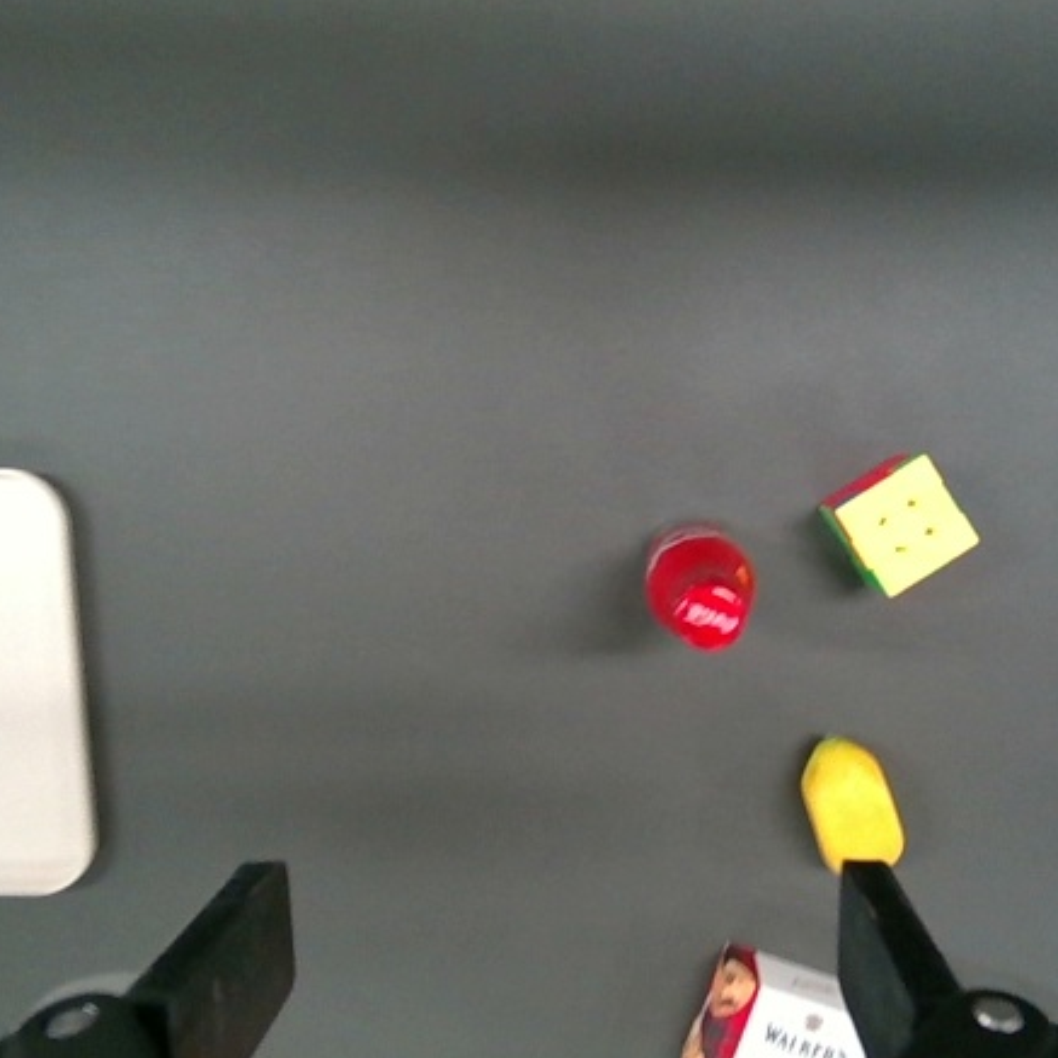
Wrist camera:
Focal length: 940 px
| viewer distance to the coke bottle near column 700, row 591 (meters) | 0.378 |
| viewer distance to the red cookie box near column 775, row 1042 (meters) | 0.547 |
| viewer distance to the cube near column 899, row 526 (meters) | 0.498 |
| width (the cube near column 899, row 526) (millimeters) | 64 |
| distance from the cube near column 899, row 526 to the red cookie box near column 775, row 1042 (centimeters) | 31.2 |
